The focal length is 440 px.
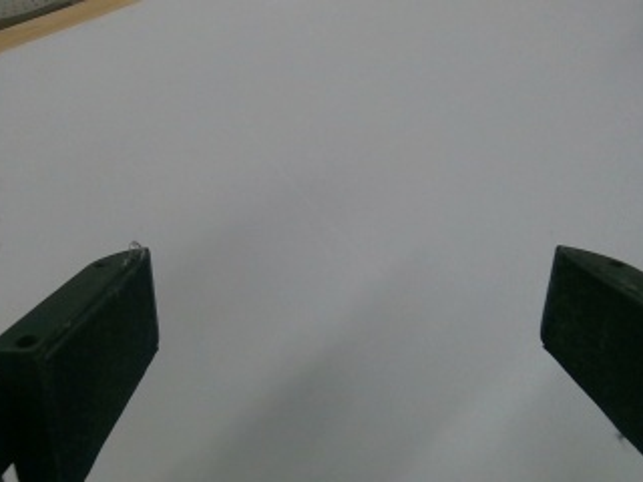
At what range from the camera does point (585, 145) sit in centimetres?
22.0

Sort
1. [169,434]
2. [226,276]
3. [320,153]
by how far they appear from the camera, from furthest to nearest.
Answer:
1. [320,153]
2. [226,276]
3. [169,434]

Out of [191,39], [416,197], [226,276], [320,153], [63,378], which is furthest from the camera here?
[191,39]

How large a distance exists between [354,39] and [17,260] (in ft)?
0.768

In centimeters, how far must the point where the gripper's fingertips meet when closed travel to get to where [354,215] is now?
8.6

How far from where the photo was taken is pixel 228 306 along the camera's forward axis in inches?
6.73

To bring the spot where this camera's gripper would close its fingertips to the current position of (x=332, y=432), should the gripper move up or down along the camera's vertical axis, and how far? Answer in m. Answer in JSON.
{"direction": "down", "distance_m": 0.055}

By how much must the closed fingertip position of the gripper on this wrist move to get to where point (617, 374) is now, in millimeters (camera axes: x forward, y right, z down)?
(-34, 48, 16)

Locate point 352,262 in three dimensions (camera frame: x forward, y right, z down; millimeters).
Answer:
(182, 13, 9)

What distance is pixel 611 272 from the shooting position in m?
0.083

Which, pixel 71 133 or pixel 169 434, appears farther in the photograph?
pixel 71 133

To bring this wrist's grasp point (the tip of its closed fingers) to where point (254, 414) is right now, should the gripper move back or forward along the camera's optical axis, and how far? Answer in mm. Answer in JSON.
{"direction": "forward", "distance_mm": 32}

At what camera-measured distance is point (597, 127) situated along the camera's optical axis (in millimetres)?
227

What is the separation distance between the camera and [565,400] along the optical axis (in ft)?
0.481

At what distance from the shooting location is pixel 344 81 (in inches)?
10.21

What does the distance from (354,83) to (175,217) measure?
133mm

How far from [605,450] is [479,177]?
4.69 inches

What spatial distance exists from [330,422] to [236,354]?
42 mm

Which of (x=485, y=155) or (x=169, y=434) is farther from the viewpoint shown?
(x=485, y=155)

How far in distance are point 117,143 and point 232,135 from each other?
2.49 inches

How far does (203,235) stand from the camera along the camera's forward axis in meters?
0.192

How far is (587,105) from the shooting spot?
0.238 metres

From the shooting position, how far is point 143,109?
0.250m

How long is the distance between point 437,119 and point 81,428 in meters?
0.217

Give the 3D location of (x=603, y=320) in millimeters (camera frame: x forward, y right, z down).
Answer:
(82, 52, 15)

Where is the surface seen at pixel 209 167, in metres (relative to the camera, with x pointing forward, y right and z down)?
(0.219, -0.057, -0.037)

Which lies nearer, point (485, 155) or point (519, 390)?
point (519, 390)
